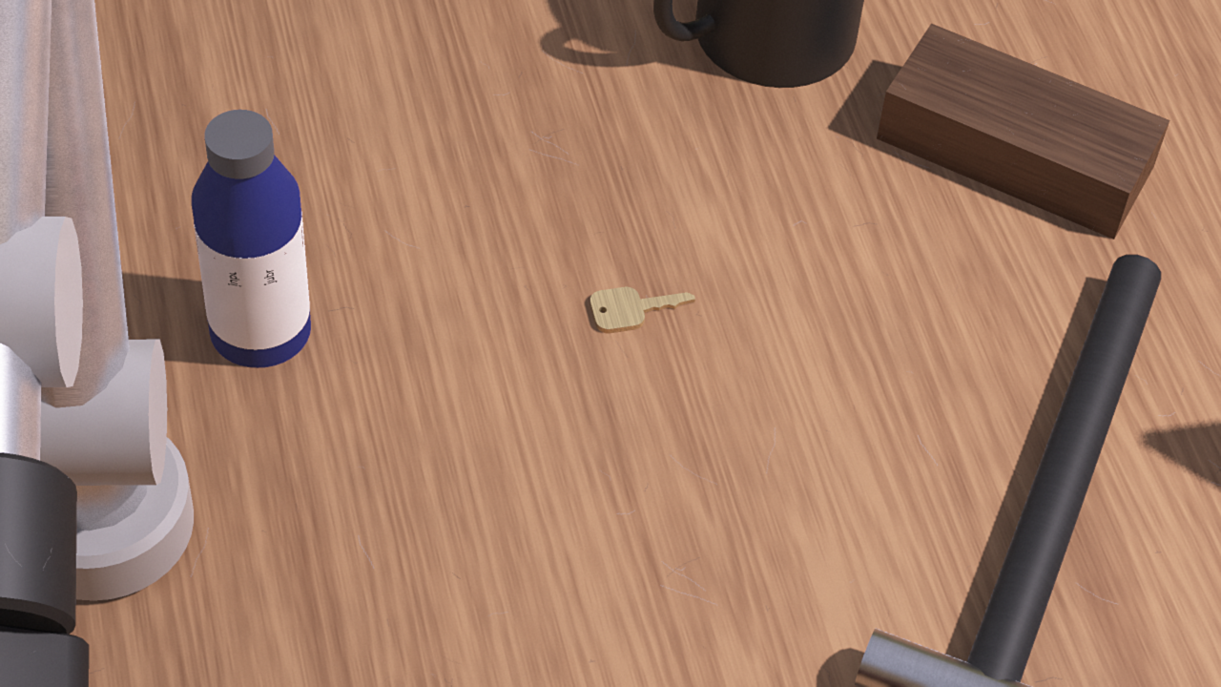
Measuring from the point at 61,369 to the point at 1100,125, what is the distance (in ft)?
1.960

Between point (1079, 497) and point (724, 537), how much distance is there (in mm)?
166

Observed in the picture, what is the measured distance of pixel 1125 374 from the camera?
1151 mm

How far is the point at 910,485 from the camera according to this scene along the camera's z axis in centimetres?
112.8

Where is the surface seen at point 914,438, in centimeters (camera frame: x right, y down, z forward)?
(14.7, 4.6, 114.5)

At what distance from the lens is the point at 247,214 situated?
1068 millimetres

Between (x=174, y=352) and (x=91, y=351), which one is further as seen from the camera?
(x=174, y=352)

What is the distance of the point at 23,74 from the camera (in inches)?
33.22

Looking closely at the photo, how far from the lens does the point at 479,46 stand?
4.234ft

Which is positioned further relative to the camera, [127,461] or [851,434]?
[851,434]

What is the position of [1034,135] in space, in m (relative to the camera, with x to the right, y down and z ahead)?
(0.218, -0.107, 1.220)

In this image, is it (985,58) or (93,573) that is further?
(985,58)

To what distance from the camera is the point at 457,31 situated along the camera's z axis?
1296mm

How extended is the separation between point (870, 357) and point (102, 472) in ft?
1.268

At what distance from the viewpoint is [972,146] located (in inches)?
48.47

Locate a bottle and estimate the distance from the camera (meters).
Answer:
(250, 244), 1.078 meters

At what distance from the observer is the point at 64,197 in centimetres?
93.4

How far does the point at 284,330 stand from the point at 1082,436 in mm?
382
